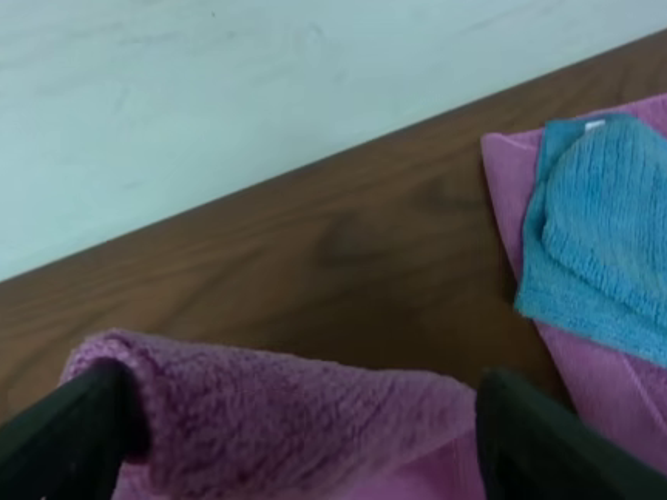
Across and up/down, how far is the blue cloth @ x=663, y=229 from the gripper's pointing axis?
21.9 cm to the right, 5.9 cm down

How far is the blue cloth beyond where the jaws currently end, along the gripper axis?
20.2 cm

